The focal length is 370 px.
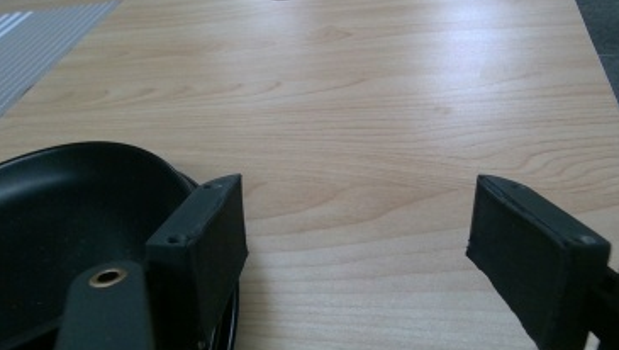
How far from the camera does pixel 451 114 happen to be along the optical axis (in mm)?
223

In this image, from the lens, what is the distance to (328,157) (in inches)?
8.90

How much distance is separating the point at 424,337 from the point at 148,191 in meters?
0.152

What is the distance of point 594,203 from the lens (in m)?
0.167

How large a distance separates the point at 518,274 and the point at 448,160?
13.0 centimetres

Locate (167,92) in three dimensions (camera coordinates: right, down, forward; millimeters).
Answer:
(-119, -69, 315)

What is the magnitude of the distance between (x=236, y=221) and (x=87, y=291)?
0.125 feet

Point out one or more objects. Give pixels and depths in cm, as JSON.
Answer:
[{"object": "plate", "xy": [53, 220], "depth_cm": 21.1}]

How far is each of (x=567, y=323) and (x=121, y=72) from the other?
390 mm

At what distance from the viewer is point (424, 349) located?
0.147m

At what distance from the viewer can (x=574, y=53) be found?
0.231 meters

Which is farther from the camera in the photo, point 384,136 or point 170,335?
point 384,136

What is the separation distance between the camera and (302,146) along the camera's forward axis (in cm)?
23.7

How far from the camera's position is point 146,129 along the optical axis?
0.946 ft

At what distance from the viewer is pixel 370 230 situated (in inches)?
7.39

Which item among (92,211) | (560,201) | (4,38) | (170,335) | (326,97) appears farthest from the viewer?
(4,38)

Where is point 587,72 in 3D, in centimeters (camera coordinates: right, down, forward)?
(17.3, -6.4, 21.9)

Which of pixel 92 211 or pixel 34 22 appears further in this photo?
pixel 34 22
